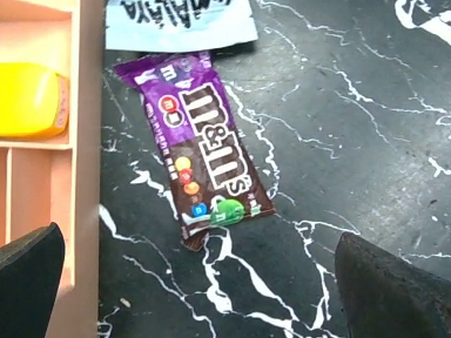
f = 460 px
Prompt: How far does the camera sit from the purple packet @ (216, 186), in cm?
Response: ~28.0cm.

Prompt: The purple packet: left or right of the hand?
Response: Right.

